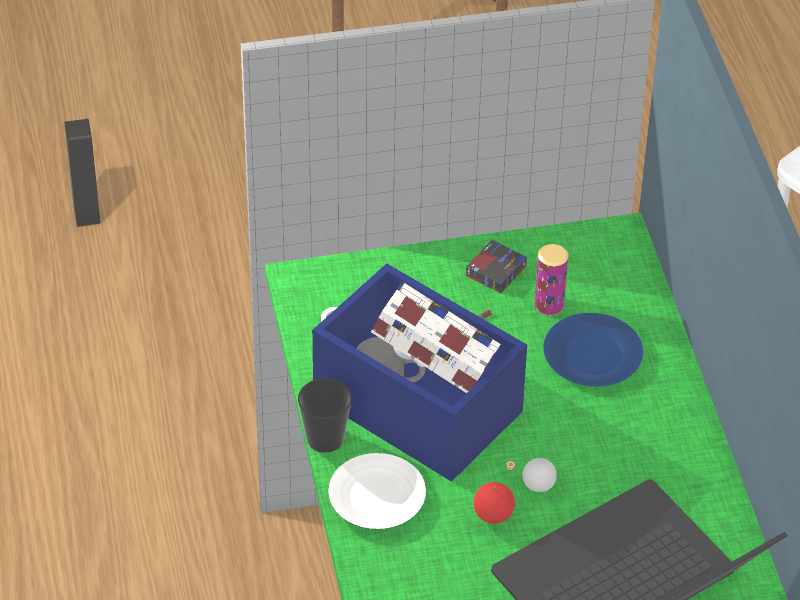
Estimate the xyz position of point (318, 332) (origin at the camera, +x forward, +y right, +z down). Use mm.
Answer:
(4388, -136, 54)

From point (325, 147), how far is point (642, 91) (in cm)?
58.6

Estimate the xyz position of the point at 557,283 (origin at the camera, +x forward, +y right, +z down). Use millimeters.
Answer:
(4592, 275, -29)

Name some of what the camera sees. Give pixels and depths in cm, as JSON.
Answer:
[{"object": "cup", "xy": [324, 413], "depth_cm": 445.3}, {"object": "can", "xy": [551, 279], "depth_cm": 458.2}]

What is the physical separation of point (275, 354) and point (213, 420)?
56.0 cm

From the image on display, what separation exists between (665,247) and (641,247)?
0.088 meters

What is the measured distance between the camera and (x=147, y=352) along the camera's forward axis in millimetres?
5725

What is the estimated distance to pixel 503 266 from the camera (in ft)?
15.418

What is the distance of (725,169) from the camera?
4.240 metres

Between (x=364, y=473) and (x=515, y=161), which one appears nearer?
(x=364, y=473)

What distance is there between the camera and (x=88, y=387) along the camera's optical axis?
18.547 feet

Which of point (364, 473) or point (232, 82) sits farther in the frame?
point (232, 82)

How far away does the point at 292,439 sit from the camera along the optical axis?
527.1 cm

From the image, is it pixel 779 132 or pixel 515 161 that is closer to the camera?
pixel 515 161

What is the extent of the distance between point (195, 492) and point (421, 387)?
1.066m

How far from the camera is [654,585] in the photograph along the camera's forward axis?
4.231 metres

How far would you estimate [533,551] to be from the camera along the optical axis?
14.031 ft

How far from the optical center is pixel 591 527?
169.77 inches
